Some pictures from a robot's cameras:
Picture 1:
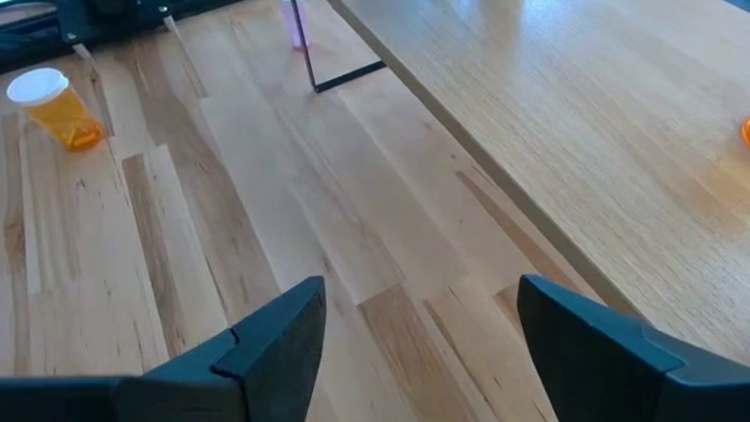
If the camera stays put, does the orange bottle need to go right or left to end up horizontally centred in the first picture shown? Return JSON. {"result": "right"}
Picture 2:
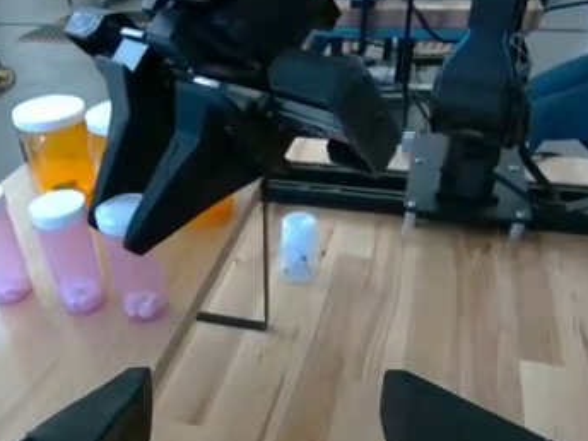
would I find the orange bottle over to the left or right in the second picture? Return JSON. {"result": "left"}
